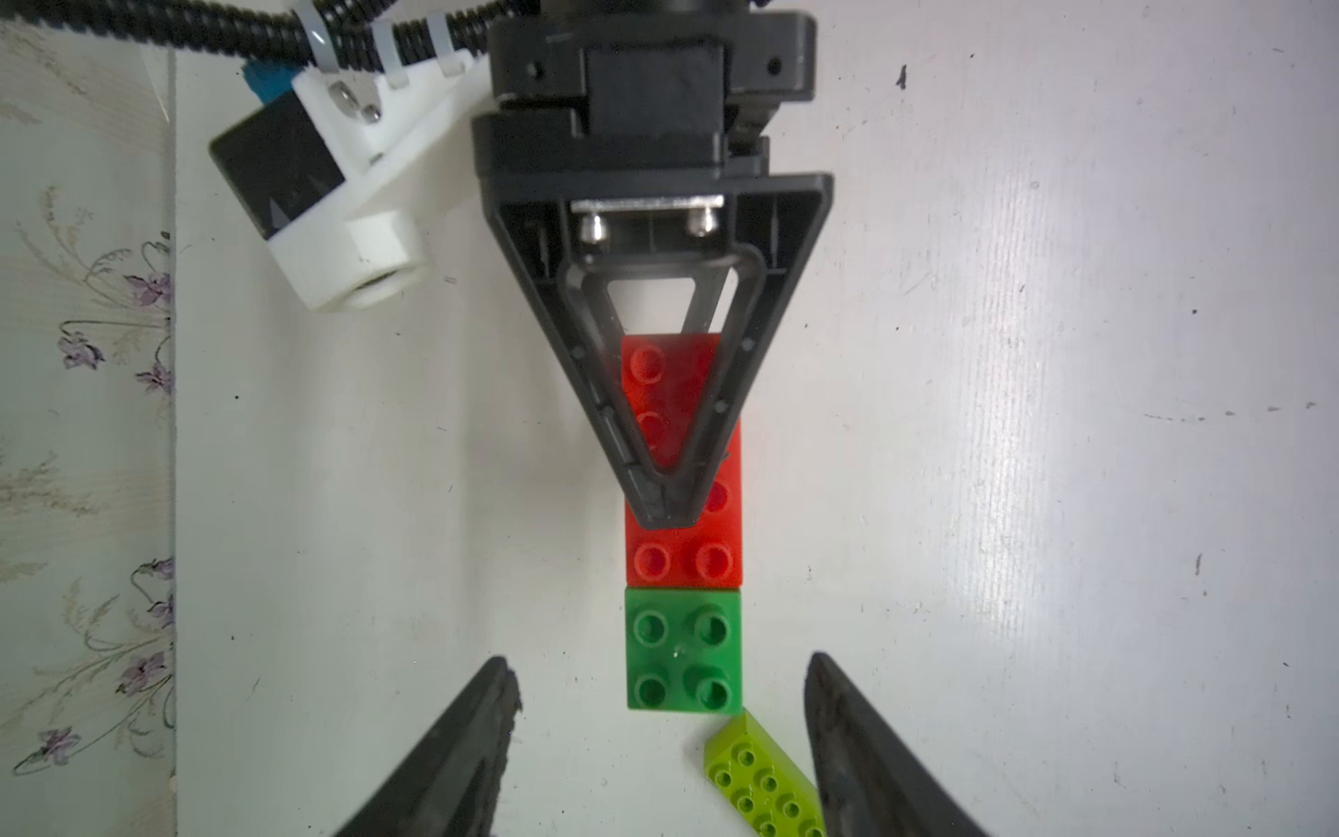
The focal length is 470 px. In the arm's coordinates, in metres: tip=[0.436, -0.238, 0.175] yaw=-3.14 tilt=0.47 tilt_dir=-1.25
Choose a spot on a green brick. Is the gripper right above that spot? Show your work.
Green brick: at (685, 660)
Spot straight below the gripper: (680, 614)
Offset right in the picture ≈ 0.001 m
Offset up in the picture ≈ -0.012 m
Picture right, in the arm's axes = (cos(yaw), sin(yaw)) = (cos(-3.14), sin(-3.14)) = (-1.000, -0.002)
Picture up, in the arm's axes = (-sin(yaw), cos(yaw)) = (0.002, -1.000)
Move = offset right · picture right + offset up · picture up = 0.001 · (-1.000, -0.002) + (-0.012) · (0.002, -1.000) = (-0.001, 0.012) m
New position = tip + move = (0.436, -0.238) + (-0.001, 0.012) = (0.435, -0.226) m
Distance to move = √((-0.001)² + 0.012²) = 0.012 m
Lined up (within 0.02 m)? 0.012 < 0.02, so yes
